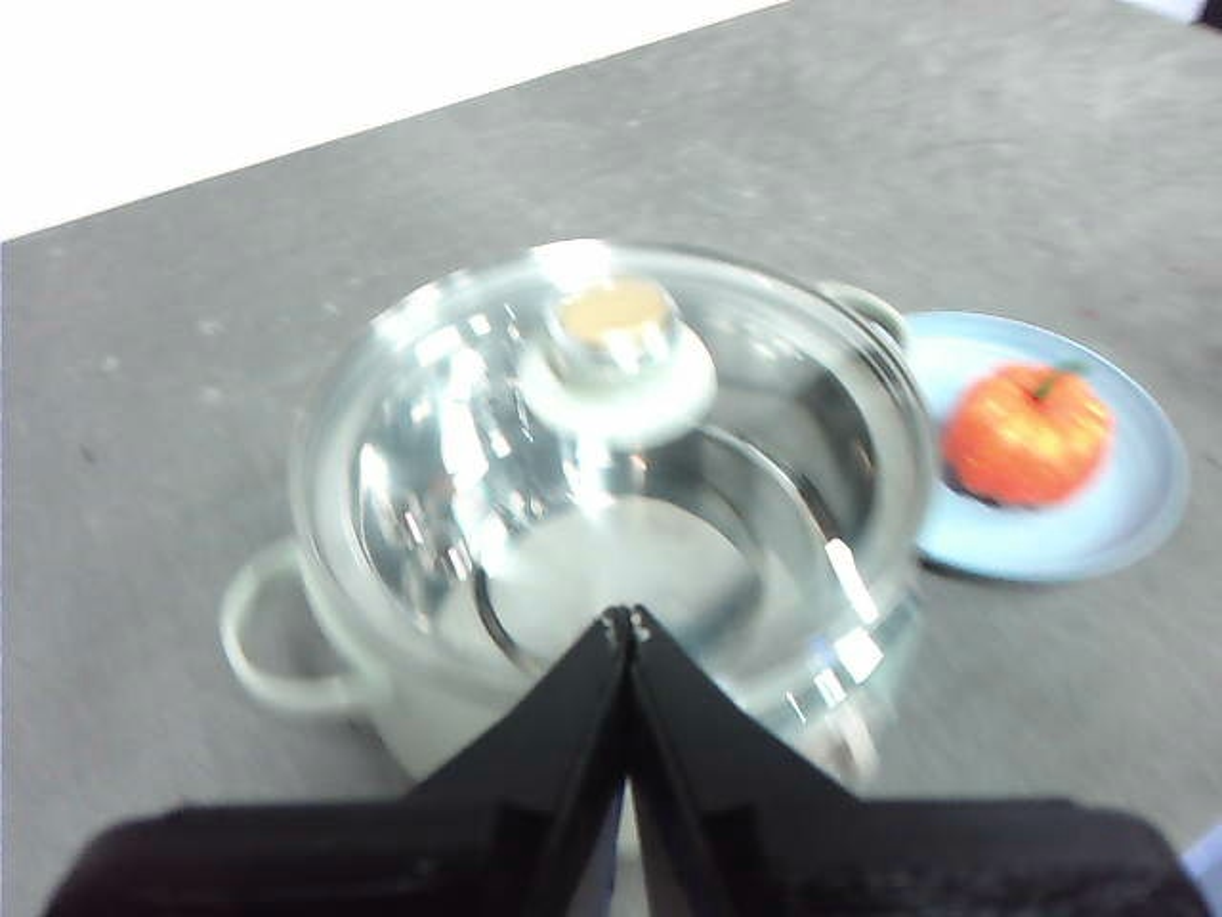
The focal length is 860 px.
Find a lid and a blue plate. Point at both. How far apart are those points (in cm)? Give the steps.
Lid: at (587, 425), depth ≈ 29.6 cm
Blue plate: at (1089, 535), depth ≈ 45.5 cm
Gap across the image ≈ 26.1 cm
Depth gap = 45.5 − 29.6 = 15.9 cm
Distance = √(gap across the image² + depth gap²) = √(26.1² + 15.9²) = 30.6 cm
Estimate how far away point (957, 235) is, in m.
0.650
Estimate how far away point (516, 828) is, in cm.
6.2
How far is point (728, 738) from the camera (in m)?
0.090
